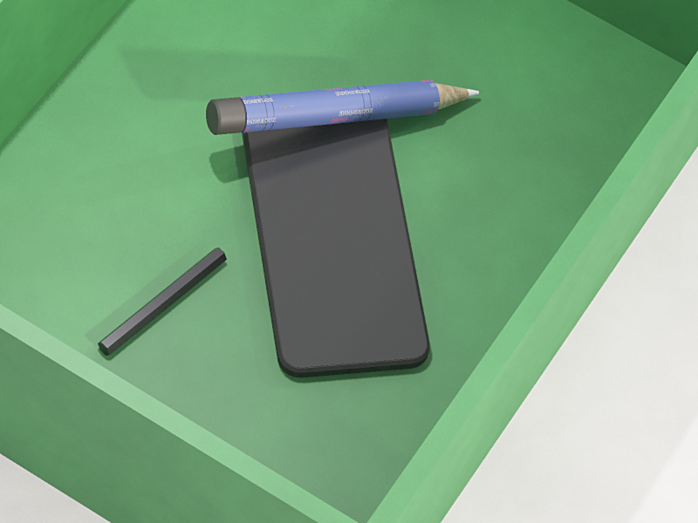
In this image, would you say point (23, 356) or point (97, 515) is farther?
point (97, 515)

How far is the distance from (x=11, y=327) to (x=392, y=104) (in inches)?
11.02

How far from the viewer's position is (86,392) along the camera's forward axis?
114.7 cm

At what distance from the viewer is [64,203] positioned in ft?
4.336

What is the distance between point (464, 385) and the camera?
3.796 ft

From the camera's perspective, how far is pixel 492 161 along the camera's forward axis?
1362 millimetres

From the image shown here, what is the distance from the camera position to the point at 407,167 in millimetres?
1354

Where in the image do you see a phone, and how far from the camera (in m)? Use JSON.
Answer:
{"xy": [336, 249], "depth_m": 1.315}

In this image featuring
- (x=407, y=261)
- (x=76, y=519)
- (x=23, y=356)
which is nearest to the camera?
(x=23, y=356)

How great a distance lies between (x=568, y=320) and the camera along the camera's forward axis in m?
1.283

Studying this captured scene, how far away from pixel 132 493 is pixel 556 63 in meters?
0.354

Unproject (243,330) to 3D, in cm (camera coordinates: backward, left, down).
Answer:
(-129.5, 5.1, 3.4)

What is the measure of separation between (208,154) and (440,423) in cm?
25.9

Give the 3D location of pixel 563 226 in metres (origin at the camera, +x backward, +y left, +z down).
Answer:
(-1.346, -0.108, -0.018)

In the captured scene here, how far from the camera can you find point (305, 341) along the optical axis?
128.6 centimetres

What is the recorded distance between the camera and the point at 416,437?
4.181ft

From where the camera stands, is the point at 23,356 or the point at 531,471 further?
the point at 531,471

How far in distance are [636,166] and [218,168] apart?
229 millimetres
